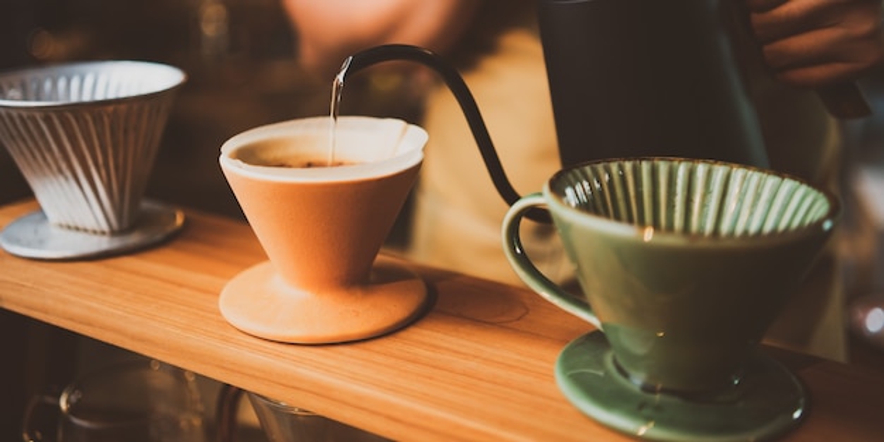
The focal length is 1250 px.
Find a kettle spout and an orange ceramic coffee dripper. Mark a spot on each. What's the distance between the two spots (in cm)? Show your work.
Kettle spout: pixel (458, 95), depth ≈ 65.1 cm
Orange ceramic coffee dripper: pixel (324, 230), depth ≈ 63.2 cm
Difference in the image plane ≈ 9.8 cm
Depth difference = 65.1 - 63.2 = 1.9 cm
Total distance = √(difference in the image plane² + depth difference²) = √(9.8² + 1.9²) = 10.0 cm
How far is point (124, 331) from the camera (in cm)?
65.6
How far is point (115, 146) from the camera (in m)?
0.731
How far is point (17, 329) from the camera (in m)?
0.784
